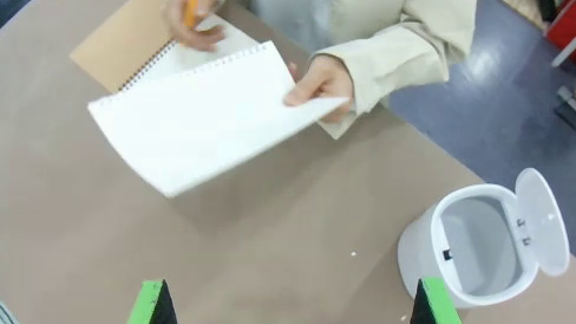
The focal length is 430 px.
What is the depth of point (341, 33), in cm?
61.9
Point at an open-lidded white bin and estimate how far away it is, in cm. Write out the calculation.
Pixel: (486, 237)
Endpoints: (462, 188), (500, 302)
Span in the image = √((500 − 462)² + (302 − 188)²) = 120 px
True span ≈ 13.4 cm
Depth = focal length × true span / span in the image = 430 × 13.4 / 120 = 48.0 cm
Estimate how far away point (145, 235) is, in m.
0.532
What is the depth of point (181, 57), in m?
0.618
